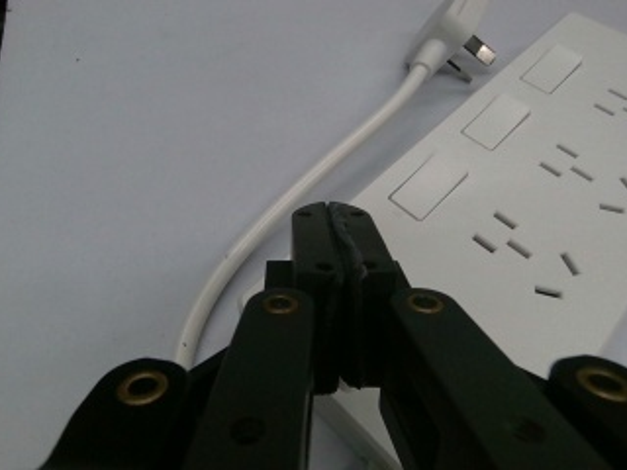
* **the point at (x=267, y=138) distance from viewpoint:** 0.193 meters
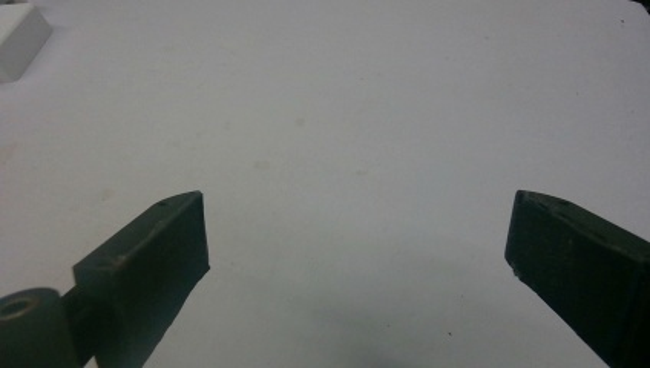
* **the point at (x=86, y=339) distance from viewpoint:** 0.058 meters
